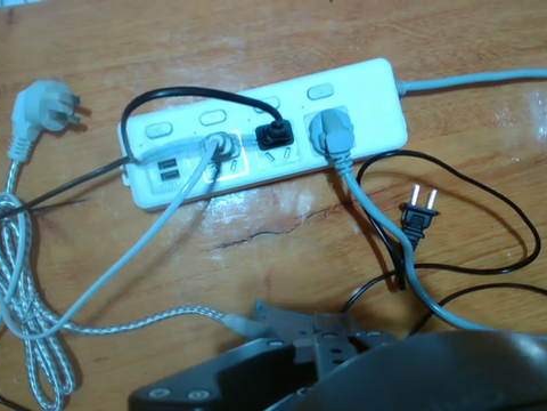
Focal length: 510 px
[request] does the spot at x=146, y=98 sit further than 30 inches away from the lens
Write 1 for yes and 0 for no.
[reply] 0
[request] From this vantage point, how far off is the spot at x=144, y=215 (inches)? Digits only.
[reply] 16.2
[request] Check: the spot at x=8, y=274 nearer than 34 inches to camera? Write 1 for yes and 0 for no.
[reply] 1
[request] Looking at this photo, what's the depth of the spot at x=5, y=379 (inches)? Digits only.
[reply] 15.7
